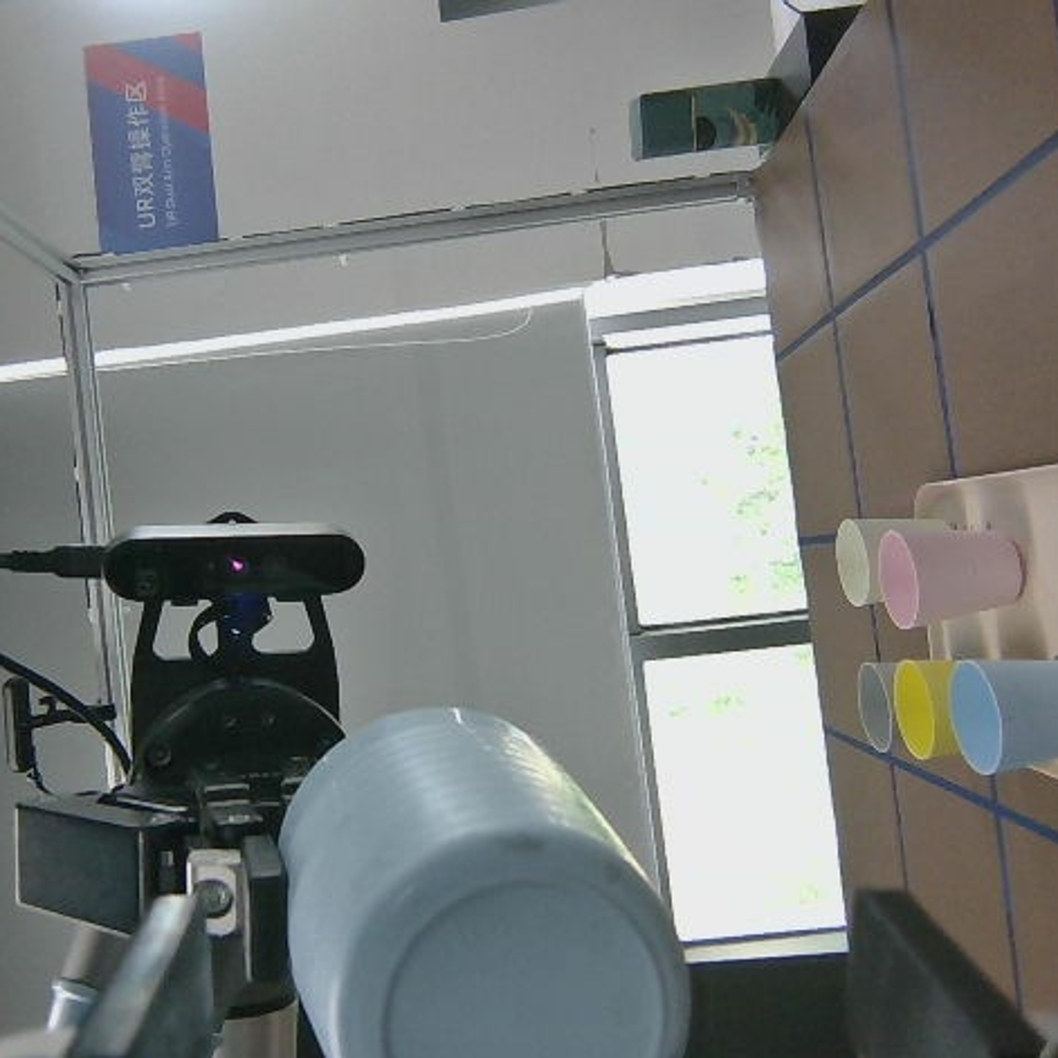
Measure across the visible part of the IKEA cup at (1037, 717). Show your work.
Physical size ≈ 6.9 cm
Endpoints: (1036, 662), (1039, 763)
Size in pixels = √((1039 − 1036)² + (763 − 662)²) = 101 px
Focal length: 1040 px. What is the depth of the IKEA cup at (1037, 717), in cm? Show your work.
Depth = focal length × physical size / size in pixels = 1040 × 6.9 / 101 = 71.0 cm
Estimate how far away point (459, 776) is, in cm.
20.0
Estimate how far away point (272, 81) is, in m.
2.38
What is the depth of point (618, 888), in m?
0.18
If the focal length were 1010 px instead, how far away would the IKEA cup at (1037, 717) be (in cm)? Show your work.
Depth = focal length × physical size / size in pixels = 1010 × 6.9 / 101 = 69.0 cm
